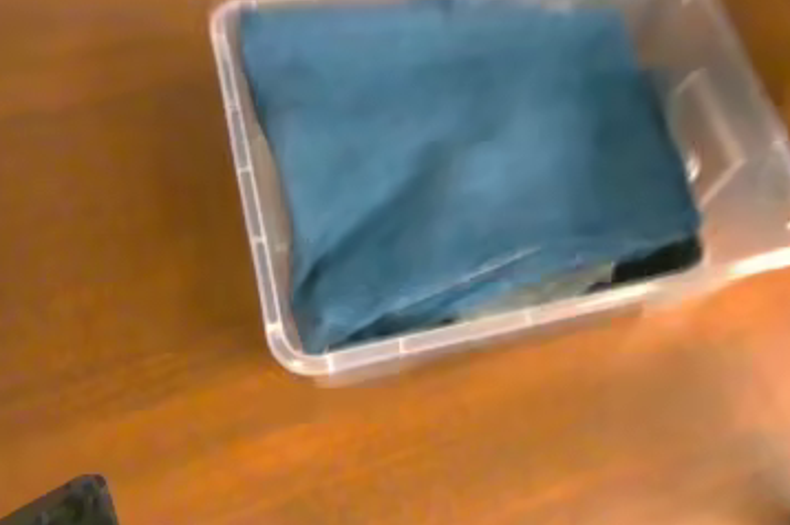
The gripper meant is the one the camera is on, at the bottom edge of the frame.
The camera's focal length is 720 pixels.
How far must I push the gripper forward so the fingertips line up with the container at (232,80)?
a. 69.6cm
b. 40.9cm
b. 40.9cm
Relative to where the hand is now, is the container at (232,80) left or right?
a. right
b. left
b. left
